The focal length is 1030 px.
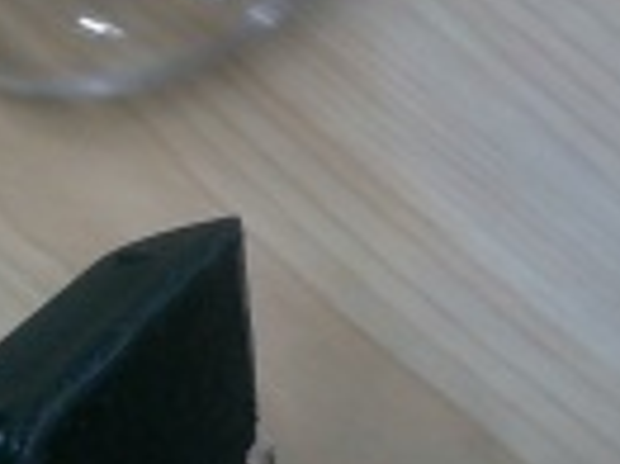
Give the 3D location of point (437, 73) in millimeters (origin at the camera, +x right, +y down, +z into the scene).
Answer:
(19, -23, 151)

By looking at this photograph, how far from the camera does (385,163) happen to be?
14.5 cm

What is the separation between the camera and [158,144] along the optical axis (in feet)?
0.509

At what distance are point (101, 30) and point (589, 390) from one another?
0.303 ft

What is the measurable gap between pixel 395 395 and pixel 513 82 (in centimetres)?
5.0

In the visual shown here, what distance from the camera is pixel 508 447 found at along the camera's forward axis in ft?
0.392

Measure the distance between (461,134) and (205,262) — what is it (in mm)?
67

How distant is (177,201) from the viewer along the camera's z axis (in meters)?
0.149

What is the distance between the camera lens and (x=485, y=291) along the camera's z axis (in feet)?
0.430

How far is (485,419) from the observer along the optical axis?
12.2cm

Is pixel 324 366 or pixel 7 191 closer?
pixel 324 366

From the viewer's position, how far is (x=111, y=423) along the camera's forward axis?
0.073 m

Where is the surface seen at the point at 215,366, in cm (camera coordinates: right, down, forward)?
(-0.7, 1.1, 8.6)

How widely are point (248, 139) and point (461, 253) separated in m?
0.037

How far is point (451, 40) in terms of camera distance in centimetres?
15.4

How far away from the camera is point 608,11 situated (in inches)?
5.92

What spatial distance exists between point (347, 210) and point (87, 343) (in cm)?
7.2

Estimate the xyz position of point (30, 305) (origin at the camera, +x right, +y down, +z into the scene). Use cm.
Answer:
(-3.5, 0.9, 14.5)
